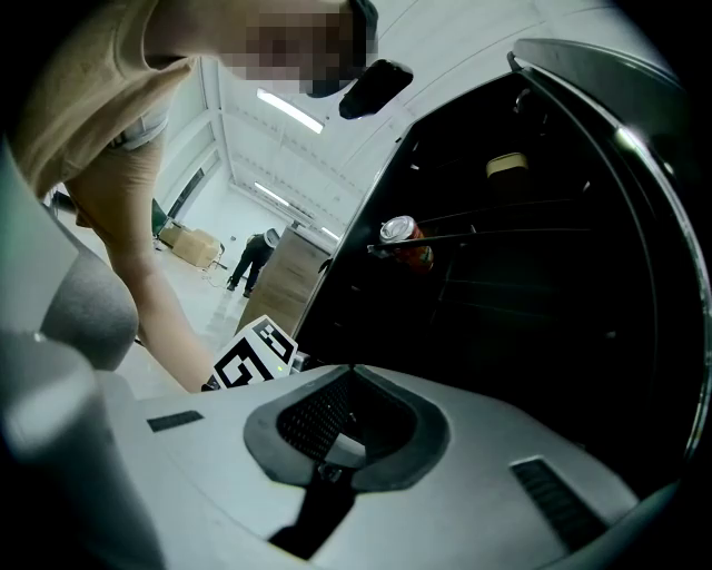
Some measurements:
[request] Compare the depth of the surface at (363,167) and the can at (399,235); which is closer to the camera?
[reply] The can at (399,235)
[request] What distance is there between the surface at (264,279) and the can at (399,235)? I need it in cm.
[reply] 74.7 centimeters
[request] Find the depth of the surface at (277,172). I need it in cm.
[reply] 403.9 centimeters
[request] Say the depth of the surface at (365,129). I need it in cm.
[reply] 214.7 centimeters
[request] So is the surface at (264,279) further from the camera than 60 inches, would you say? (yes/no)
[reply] No
